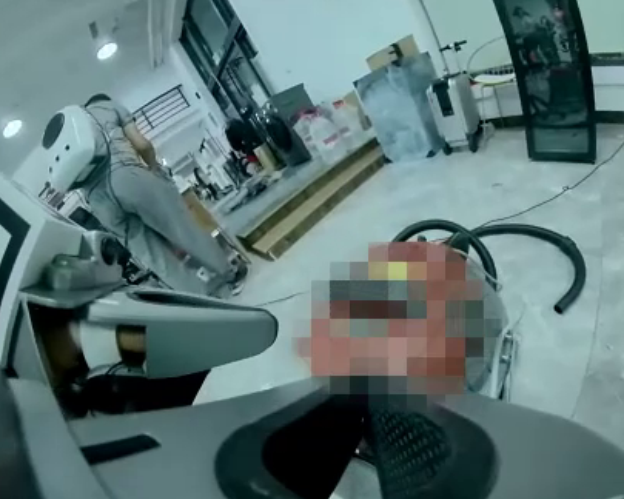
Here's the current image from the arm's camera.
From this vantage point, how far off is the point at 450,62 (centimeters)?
~144.0 cm
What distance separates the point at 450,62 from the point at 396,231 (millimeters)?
~1712 mm
